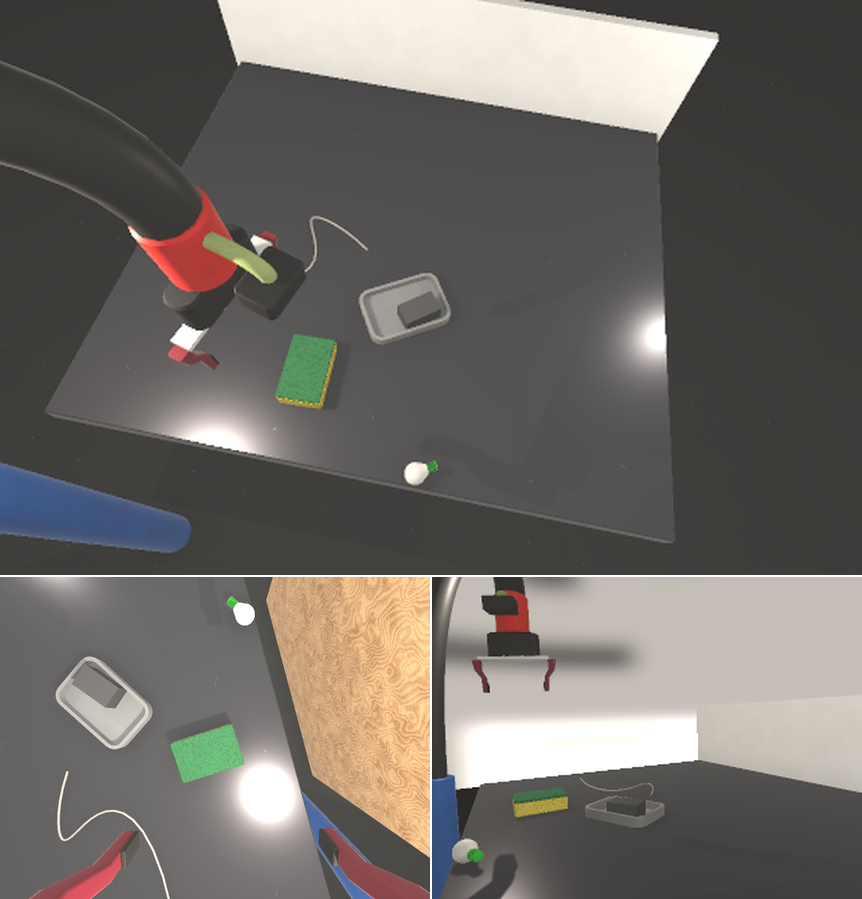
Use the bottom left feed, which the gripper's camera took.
Question: Give me the depth of the spot at pixel <208, 698>. I need it in cm. Digits only.
Answer: 36.3

Question: For this image, determine the depth of the tray seen at <101, 718>. I need it in cm. Digits only.
Answer: 37.5

Question: Is distance camera to the sponge seen at <207, 754> smaller than 60 cm? (yes/no)
Answer: yes

Question: what depth is the block seen at <98, 687> at
I need it in cm. Digits only.
Answer: 34.1

Question: Let me know the depth of the spot at pixel <303, 618>. I need it in cm. Digits only.
Answer: 73.3

Question: Checking: how far is the spot at pixel <212, 778> from the block seen at <98, 687>? I need it in cm. Digits only.
Answer: 22.1

